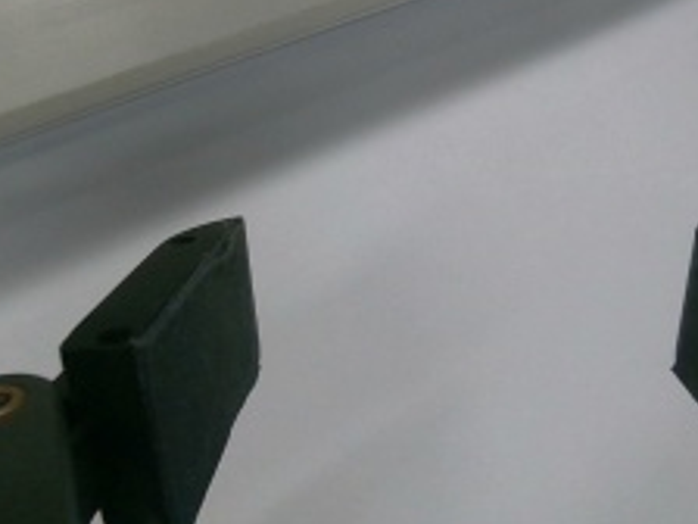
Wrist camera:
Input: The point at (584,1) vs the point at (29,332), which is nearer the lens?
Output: The point at (29,332).
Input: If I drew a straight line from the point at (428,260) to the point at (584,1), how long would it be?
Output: 15.4 centimetres.
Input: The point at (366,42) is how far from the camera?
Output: 25.3 centimetres.
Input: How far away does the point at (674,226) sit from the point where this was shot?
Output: 23.1 centimetres.
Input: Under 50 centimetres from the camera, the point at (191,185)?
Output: Yes.
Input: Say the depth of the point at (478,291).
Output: 20.7 centimetres.
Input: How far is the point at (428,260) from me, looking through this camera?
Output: 21.0 centimetres.
